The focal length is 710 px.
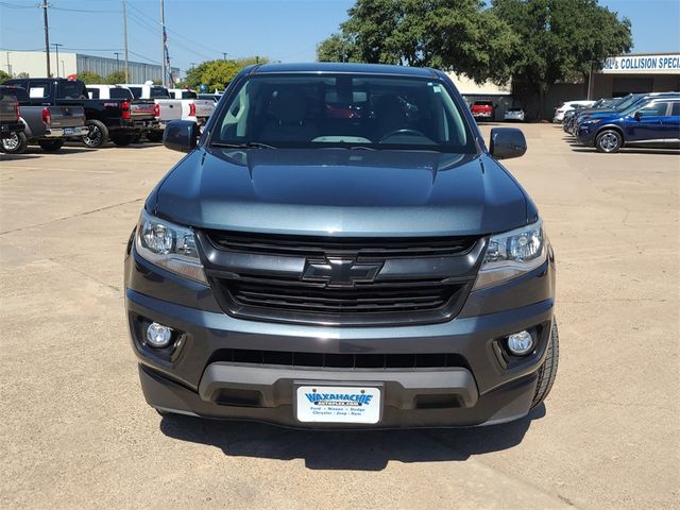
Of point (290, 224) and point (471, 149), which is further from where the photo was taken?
point (471, 149)

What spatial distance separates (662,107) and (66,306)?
810 inches

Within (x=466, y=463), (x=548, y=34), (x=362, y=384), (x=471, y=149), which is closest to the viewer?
(x=362, y=384)

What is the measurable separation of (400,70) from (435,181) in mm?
1815

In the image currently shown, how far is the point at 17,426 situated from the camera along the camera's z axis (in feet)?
11.7

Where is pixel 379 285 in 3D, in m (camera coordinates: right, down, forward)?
(0.16, 0.12, 2.79)

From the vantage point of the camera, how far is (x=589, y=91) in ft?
200

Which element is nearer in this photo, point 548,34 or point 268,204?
point 268,204

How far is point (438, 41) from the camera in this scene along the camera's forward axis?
4528 centimetres

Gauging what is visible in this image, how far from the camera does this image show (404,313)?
283 centimetres

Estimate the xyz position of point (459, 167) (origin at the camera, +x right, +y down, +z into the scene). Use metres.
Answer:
(0.59, -0.43, 3.54)

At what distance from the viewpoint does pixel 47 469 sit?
3.19 m

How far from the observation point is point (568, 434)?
3.61 meters

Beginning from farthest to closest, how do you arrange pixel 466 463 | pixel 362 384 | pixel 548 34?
pixel 548 34
pixel 466 463
pixel 362 384

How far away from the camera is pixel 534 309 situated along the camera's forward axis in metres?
2.97

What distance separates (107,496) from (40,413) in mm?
943

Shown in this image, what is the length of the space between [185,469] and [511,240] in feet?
5.76

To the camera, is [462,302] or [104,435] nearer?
[462,302]

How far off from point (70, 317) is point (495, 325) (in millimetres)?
3608

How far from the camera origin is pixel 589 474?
324 centimetres

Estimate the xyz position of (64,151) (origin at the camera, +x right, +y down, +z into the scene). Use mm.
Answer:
(-7917, -2975, 20516)

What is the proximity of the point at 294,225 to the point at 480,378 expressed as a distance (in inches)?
37.8

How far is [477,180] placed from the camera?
3.29 metres
